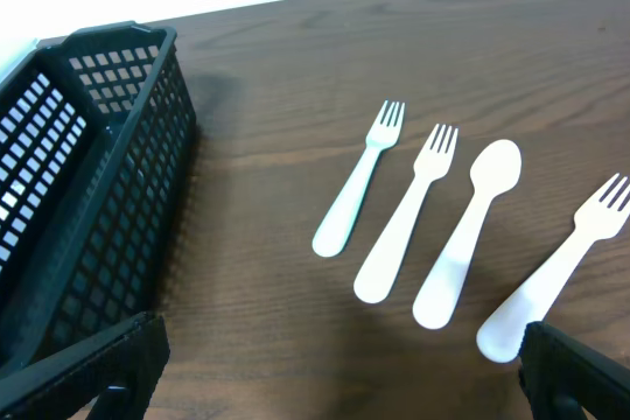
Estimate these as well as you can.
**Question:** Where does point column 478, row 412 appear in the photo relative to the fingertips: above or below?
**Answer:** below

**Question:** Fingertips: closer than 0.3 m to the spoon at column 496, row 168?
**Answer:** yes

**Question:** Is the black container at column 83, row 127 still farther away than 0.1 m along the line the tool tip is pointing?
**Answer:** yes

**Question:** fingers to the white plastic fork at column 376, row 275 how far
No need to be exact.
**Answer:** 0.15 m

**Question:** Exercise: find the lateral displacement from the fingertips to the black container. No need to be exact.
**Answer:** left 0.24 m

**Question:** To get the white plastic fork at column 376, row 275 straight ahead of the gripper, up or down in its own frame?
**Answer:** down

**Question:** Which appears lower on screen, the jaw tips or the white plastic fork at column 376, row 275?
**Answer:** the jaw tips

